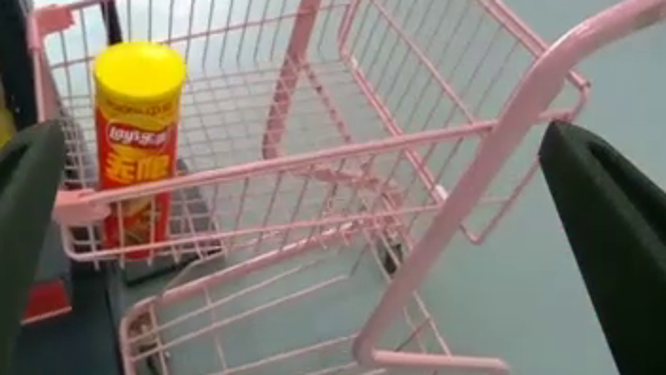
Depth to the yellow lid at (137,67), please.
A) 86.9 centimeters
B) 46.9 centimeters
B)
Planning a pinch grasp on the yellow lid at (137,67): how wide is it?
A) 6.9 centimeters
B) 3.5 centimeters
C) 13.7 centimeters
A)
